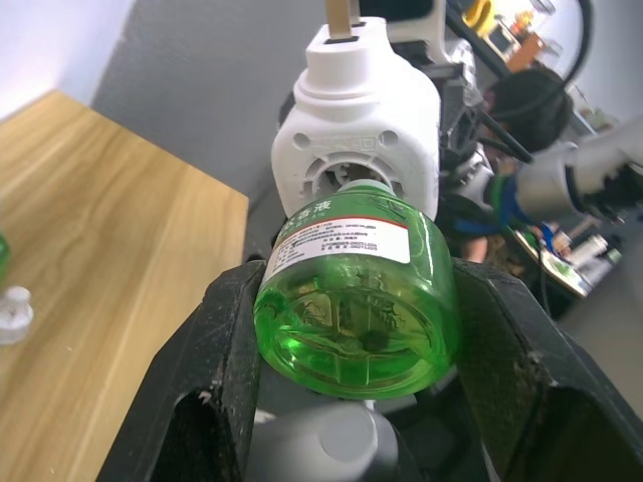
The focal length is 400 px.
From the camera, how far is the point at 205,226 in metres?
0.52

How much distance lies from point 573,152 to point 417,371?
0.30 m

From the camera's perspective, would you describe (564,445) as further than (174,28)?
No

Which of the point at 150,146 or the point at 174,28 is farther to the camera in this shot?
the point at 174,28

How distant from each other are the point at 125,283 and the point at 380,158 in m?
0.34

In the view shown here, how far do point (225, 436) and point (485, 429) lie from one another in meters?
0.05

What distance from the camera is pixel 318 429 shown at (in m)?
0.42

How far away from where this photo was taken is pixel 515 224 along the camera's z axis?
0.33 m

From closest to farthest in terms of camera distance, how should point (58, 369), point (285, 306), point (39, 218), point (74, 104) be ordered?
point (285, 306), point (58, 369), point (39, 218), point (74, 104)

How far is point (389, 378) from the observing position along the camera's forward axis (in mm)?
86

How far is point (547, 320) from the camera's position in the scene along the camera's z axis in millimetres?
65

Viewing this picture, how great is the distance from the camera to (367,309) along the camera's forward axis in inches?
2.98

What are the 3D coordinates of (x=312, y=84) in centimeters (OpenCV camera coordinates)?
(-0.2, -4.2, 11.0)

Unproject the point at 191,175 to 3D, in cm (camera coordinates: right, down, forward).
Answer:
(-18.7, -9.1, 58.6)

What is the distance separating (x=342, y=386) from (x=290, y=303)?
2.6cm

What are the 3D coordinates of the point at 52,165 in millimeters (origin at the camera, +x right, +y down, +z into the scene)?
(-285, -77, 426)

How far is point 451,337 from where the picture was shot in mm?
77

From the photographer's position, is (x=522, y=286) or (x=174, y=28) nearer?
(x=522, y=286)

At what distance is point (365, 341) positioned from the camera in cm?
8.2

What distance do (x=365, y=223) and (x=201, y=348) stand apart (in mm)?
39

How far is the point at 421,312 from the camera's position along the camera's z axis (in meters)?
0.07

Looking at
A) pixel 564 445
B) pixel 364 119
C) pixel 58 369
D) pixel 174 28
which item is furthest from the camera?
pixel 174 28

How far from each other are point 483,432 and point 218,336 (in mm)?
51
